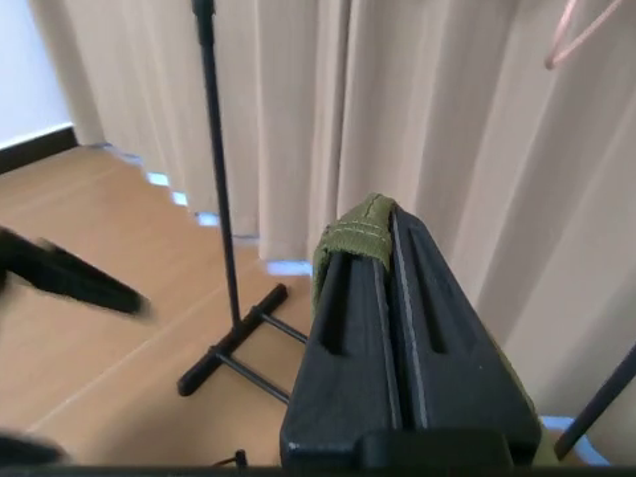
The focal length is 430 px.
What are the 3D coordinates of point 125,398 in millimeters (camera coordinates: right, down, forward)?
(-425, 355, 988)

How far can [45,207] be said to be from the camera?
1464mm

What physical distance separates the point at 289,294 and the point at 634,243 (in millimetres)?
814

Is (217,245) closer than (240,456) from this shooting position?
No

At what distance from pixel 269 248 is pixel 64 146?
3.641ft

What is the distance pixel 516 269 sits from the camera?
2.769 ft

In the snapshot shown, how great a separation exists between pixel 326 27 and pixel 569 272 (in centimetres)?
64.5

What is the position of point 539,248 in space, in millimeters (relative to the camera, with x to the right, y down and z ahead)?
(423, 19, 790)

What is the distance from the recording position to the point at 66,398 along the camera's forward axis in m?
0.994

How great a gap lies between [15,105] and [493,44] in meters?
1.769

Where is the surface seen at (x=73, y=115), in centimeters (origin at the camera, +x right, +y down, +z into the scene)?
(-78.2, -39.4, 144.6)

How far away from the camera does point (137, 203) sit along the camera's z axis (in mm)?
1470

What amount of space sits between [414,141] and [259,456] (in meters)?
0.711

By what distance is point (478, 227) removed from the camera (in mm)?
846

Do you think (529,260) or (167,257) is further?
(167,257)

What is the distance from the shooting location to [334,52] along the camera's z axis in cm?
81.0

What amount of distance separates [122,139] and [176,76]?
37.7cm

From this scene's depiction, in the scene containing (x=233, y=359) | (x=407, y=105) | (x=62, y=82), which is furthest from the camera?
(x=62, y=82)

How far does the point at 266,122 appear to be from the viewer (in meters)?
0.964

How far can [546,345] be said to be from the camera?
0.905 m

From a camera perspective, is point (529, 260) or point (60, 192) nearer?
point (529, 260)

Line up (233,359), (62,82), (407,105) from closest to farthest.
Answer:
(407,105) < (233,359) < (62,82)

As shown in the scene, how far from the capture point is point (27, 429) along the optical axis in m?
0.944
